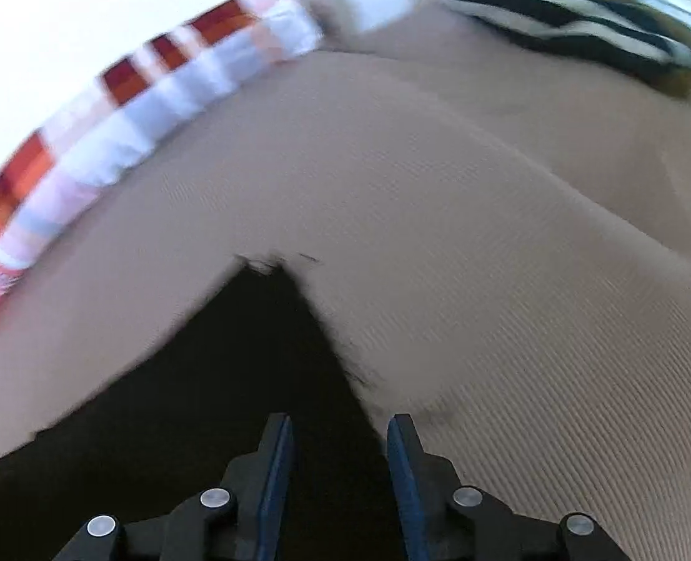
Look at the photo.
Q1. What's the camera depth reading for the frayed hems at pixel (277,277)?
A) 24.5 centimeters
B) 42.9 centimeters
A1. A

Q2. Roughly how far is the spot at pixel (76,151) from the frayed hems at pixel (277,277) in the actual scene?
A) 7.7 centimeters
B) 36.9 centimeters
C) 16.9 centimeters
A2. B

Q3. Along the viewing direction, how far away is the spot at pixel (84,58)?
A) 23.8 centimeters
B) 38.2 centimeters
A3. B

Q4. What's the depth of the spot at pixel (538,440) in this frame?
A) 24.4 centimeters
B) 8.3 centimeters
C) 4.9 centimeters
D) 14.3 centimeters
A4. D

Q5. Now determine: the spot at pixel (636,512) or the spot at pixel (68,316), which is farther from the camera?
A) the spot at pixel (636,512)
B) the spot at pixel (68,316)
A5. B

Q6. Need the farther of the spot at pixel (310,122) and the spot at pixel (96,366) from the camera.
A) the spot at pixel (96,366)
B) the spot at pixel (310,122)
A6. B

